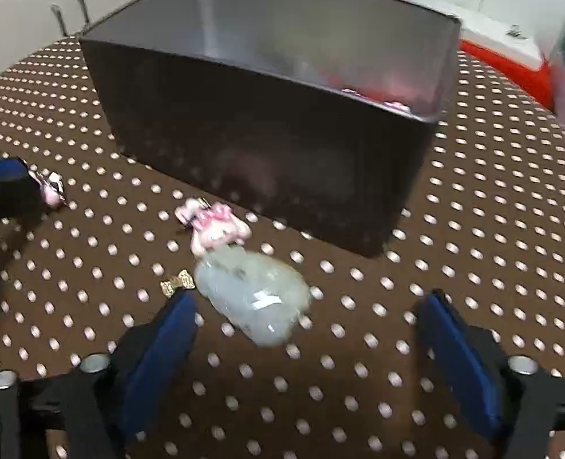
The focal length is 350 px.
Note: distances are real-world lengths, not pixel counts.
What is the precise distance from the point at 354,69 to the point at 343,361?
0.474 feet

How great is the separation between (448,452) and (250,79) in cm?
13.5

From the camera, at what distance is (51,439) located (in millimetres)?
91

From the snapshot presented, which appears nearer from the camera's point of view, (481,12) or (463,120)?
(463,120)

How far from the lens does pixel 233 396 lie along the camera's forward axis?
0.349 feet

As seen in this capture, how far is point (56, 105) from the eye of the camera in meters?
0.19

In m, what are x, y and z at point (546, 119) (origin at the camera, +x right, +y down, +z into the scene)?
(0.187, -0.075, 0.190)

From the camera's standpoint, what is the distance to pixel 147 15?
0.14 metres

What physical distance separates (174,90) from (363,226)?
81mm

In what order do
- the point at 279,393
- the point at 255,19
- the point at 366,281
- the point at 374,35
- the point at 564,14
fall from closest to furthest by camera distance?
the point at 279,393
the point at 366,281
the point at 374,35
the point at 255,19
the point at 564,14

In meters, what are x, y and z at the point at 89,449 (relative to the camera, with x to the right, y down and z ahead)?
(-0.035, 0.040, 0.048)

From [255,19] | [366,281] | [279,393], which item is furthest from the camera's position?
[255,19]

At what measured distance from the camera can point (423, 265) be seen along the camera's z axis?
0.440 ft

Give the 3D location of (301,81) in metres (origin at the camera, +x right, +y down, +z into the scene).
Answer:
(0.005, -0.039, 0.088)

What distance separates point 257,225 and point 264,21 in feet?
0.38

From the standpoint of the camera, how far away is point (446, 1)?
115.7 cm

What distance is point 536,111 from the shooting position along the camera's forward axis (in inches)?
7.66

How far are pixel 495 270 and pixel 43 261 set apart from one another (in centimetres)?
19.7

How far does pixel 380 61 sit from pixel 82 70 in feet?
0.70

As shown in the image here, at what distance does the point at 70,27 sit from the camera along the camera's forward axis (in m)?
0.61

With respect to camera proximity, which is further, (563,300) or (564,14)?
(564,14)

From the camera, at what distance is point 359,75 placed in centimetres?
17.4

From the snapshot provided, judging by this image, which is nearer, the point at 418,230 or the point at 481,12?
the point at 418,230
